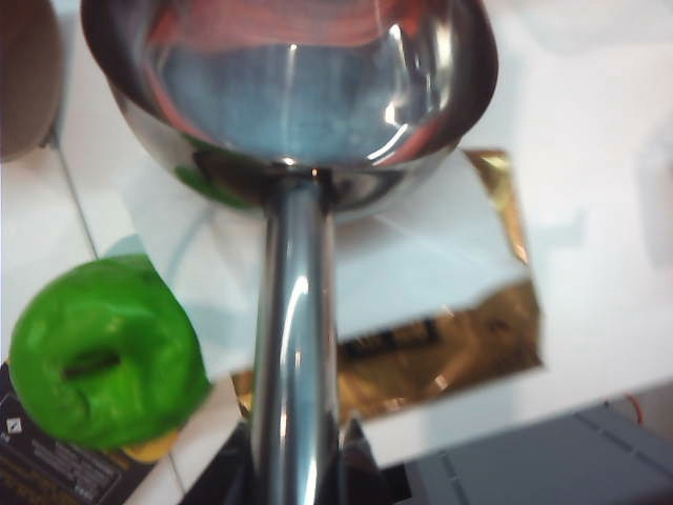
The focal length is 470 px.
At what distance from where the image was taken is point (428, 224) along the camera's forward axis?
20.6 centimetres

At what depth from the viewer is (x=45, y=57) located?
19.5cm

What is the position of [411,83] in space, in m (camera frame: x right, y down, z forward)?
(0.026, -0.065, 0.180)

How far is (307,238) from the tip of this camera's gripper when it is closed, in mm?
51

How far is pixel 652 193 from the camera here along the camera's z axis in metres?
0.271

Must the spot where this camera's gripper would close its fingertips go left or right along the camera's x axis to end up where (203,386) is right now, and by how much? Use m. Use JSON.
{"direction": "left", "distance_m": 0.050}

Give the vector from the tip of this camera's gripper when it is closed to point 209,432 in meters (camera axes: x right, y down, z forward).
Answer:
(-0.066, 0.058, 0.159)

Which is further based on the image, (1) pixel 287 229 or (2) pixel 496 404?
(2) pixel 496 404

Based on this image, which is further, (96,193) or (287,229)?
(96,193)

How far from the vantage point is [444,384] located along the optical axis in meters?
0.222

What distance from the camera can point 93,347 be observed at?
191 mm

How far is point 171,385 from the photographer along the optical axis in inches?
7.76

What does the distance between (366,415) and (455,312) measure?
64 mm

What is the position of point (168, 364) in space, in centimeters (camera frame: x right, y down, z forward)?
(-7.2, 4.5, 19.6)

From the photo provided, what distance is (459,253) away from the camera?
8.11 inches

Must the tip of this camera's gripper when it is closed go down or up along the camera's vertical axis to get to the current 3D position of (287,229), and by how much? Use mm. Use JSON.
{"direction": "up", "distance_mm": 51}

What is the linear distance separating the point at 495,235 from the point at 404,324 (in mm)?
57

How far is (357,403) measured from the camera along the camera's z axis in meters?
0.220

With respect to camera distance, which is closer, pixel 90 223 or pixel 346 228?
pixel 346 228

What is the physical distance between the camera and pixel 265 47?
17.9 cm

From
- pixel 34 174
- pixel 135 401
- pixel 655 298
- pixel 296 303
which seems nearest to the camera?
pixel 296 303

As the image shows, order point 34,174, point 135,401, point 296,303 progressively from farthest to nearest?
point 34,174 → point 135,401 → point 296,303

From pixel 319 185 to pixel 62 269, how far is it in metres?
0.178

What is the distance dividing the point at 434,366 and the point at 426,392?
0.014 meters

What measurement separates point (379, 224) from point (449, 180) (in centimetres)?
3.9

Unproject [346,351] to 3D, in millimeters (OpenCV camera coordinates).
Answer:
(1, 44, 213)

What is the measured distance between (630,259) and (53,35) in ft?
1.019
